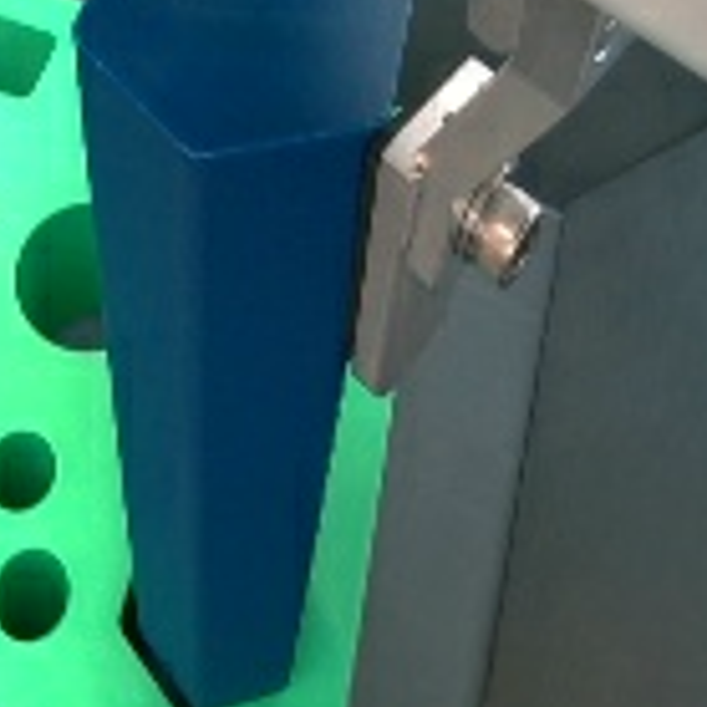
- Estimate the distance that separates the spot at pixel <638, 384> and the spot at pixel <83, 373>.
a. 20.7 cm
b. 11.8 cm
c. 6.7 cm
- a
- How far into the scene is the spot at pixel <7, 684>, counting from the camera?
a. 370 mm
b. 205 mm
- b
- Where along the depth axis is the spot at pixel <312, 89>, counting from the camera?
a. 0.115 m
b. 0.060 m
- a
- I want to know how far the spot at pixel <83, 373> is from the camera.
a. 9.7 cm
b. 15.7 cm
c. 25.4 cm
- c
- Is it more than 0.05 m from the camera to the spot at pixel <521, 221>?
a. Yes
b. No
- a
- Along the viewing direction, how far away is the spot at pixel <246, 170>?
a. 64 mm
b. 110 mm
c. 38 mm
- b
